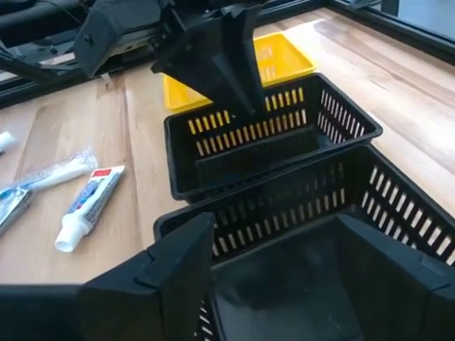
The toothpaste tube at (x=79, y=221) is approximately 24 millimetres in width.
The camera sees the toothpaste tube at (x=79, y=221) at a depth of 260 millimetres.
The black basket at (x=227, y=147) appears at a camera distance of 311 millimetres.
